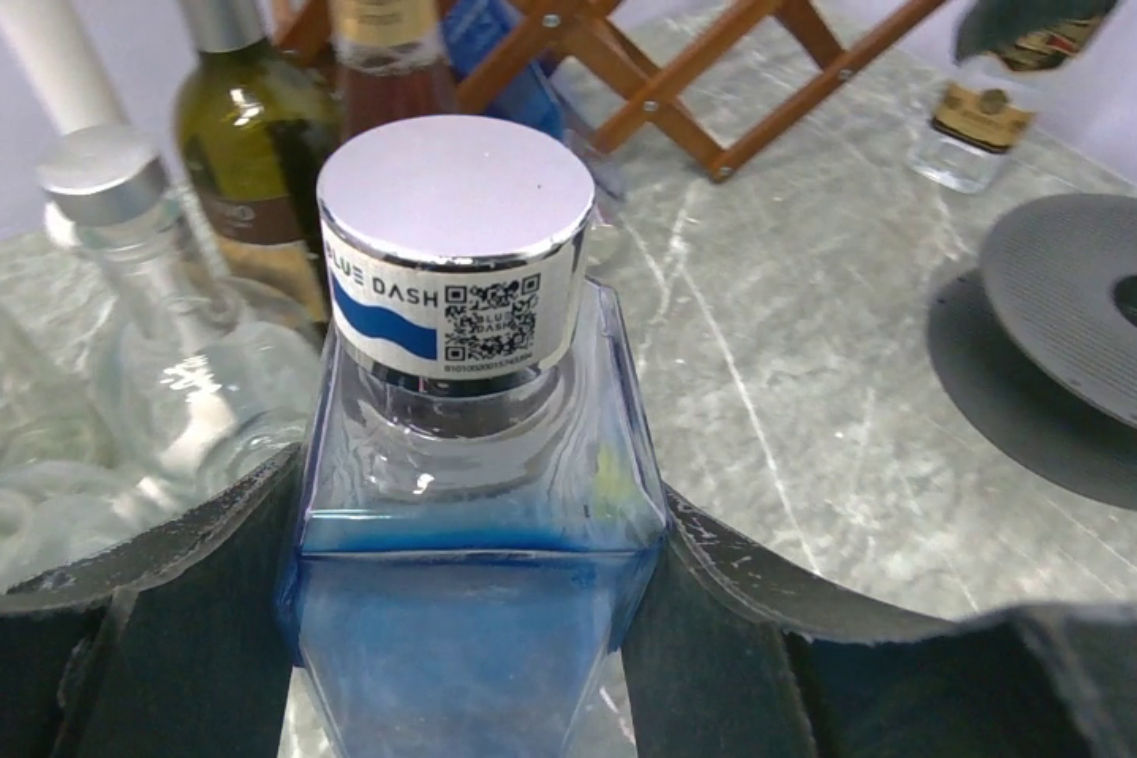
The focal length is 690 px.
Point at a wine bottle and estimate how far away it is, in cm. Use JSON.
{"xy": [394, 86], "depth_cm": 20.5}
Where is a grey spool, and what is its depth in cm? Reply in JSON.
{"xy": [1074, 253], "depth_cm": 41.7}
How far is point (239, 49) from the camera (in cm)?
26.2
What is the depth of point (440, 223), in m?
0.085
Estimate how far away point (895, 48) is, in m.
0.672
